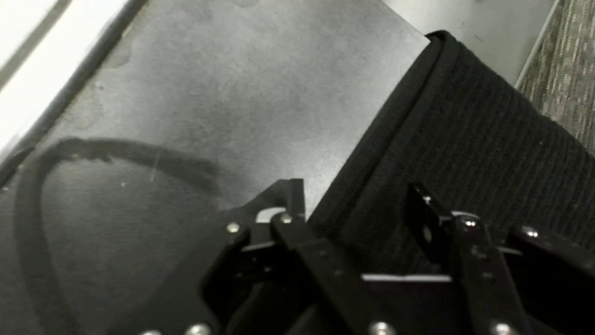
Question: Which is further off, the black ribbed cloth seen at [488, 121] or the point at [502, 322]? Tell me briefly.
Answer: The black ribbed cloth seen at [488, 121].

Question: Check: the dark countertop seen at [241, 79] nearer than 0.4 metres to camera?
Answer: yes

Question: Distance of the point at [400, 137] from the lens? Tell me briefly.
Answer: Depth: 0.184 metres.

